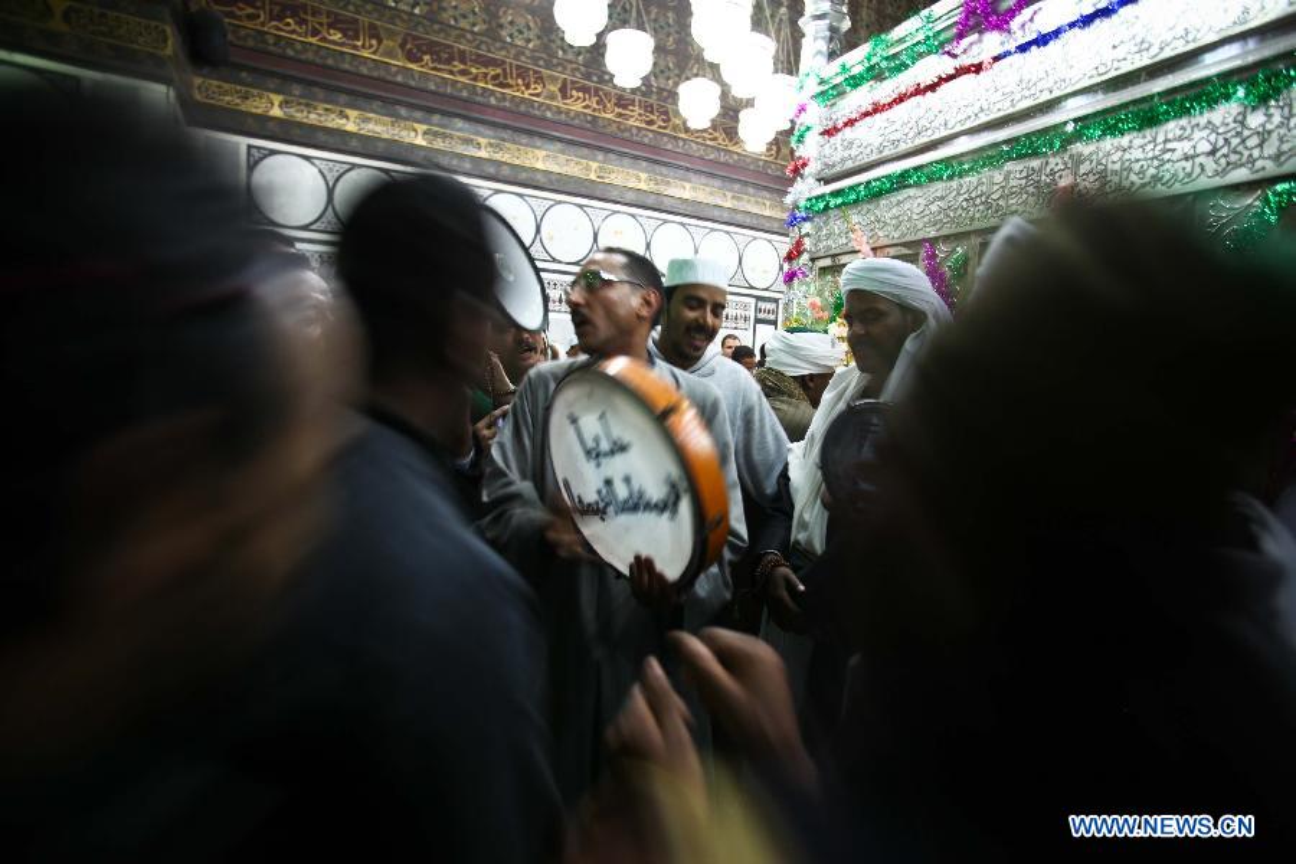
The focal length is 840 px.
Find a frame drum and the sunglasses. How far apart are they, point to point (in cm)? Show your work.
Frame drum: pixel (637, 470), depth ≈ 138.0 cm
Sunglasses: pixel (598, 281), depth ≈ 186.1 cm
Difference in the image plane ≈ 40.7 cm
Depth difference = 186.1 - 138.0 = 48.1 cm
Distance = √(difference in the image plane² + depth difference²) = √(40.7² + 48.1²) = 63.0 cm
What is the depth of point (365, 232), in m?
1.117
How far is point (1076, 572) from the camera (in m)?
0.804
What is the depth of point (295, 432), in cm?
75.5
